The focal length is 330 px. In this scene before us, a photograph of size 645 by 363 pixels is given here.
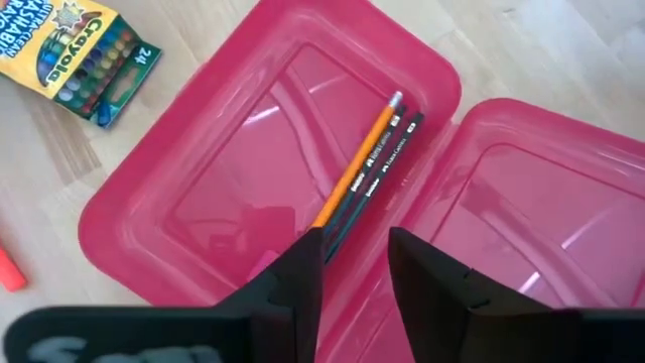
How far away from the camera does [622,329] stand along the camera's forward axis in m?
0.04

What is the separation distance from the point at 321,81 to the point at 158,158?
4.96 inches

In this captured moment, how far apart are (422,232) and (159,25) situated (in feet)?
0.79

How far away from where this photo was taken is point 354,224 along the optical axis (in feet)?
0.70

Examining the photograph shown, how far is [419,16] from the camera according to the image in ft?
0.85

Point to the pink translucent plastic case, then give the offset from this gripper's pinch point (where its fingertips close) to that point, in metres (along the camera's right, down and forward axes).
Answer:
(202, 182), offset (-0.094, -0.019, 0.113)

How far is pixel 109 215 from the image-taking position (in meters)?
0.19

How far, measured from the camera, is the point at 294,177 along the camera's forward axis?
8.85 inches

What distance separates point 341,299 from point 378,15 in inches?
7.33

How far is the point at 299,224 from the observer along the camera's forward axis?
218 millimetres

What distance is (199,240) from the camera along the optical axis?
0.699 feet

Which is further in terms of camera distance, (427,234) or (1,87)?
(1,87)

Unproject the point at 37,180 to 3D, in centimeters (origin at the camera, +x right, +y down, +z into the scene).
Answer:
(-19.3, -0.1, 21.8)

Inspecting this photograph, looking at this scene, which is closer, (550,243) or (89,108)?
(550,243)

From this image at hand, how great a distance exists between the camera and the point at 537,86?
255 mm

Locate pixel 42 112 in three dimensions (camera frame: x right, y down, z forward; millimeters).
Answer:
(-197, -49, 227)

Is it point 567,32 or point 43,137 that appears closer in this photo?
point 43,137

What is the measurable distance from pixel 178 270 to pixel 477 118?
206 millimetres
